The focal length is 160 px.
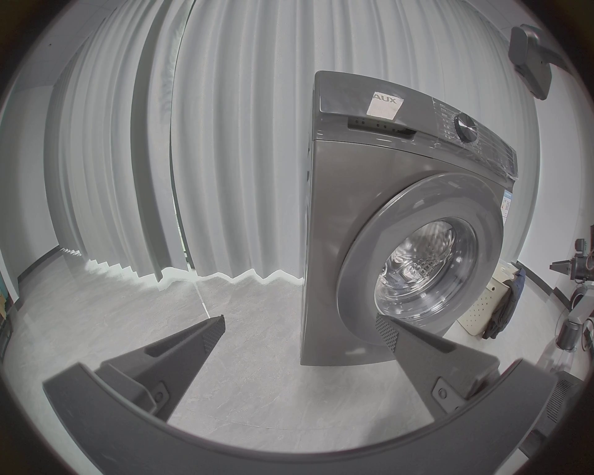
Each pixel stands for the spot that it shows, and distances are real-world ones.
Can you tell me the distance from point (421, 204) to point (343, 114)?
0.192 meters

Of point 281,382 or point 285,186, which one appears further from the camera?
point 285,186

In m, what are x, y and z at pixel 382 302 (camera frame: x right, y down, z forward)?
(0.220, 0.165, 0.362)

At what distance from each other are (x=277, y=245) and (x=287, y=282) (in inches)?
9.92

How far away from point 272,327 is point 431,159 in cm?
81.5

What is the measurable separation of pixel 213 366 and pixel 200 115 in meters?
1.146

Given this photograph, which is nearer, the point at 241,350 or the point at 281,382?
the point at 281,382

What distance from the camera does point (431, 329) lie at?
35.1 centimetres

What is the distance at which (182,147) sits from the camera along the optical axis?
66.1 cm

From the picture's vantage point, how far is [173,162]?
67.2 cm

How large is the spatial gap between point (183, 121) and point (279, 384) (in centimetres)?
125.3

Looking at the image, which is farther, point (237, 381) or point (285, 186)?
point (285, 186)

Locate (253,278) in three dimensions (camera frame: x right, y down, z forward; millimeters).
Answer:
(-277, 271, 1017)

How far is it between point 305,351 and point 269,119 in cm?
98.3

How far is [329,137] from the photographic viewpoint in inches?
8.77

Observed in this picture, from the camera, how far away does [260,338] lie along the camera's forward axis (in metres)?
0.630

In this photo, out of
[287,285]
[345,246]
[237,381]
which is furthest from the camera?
[287,285]

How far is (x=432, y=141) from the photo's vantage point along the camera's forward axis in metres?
0.201

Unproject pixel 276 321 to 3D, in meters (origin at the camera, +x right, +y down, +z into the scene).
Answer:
(-0.095, 0.406, 0.721)

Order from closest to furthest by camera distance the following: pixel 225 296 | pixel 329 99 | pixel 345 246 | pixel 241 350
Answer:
pixel 329 99 → pixel 345 246 → pixel 241 350 → pixel 225 296

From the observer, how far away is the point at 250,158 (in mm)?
721

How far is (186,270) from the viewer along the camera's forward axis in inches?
37.42

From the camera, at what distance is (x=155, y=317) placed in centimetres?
63.1
